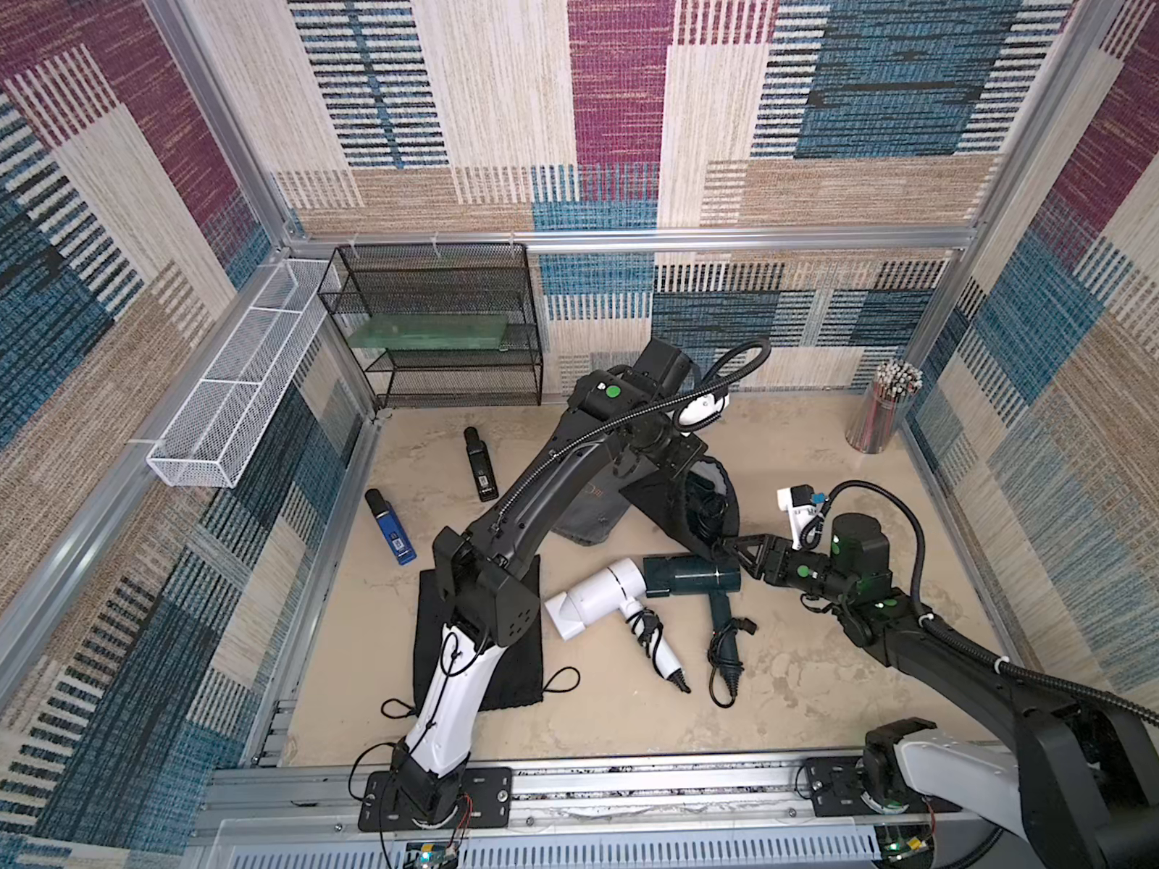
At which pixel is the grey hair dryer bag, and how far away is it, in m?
(589, 516), 1.028 m
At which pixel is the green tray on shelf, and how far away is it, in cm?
(437, 332), 108.5 cm
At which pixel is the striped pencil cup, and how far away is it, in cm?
(872, 429), 108.0 cm
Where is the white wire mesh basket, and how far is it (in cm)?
(211, 435), 72.0 cm
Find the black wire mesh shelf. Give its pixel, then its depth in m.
(426, 324), 1.089 m
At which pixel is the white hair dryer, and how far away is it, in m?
(595, 592), 0.891 m
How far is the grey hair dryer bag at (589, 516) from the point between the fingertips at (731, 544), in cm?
29.2
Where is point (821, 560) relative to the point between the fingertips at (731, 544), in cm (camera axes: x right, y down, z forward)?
9.9, 0.4, -10.3
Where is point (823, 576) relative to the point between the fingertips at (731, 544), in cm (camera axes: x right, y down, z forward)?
9.7, 2.4, -11.6
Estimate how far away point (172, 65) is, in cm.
72.3
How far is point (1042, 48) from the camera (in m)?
0.764
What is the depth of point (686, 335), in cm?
116.3
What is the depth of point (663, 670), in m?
0.838
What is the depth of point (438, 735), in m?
0.622
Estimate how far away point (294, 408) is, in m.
0.989
